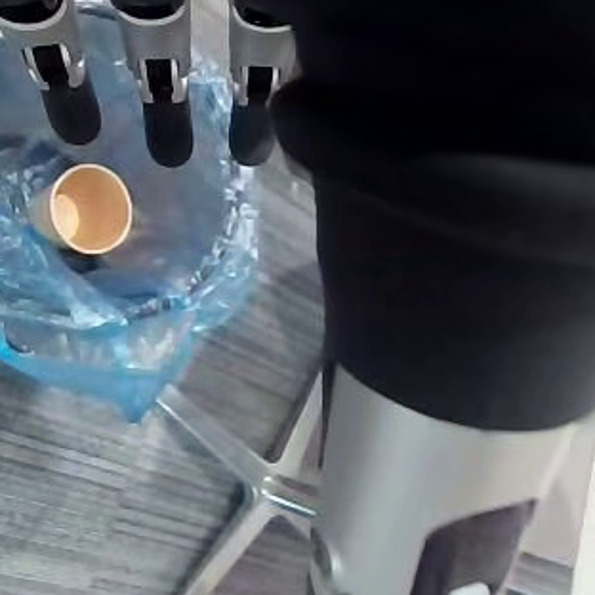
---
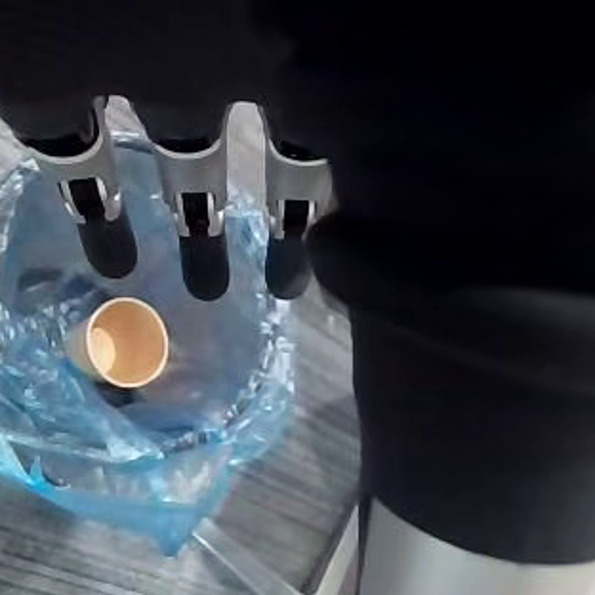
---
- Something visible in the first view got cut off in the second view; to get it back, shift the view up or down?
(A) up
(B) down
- (B) down
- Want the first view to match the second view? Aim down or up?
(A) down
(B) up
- (B) up
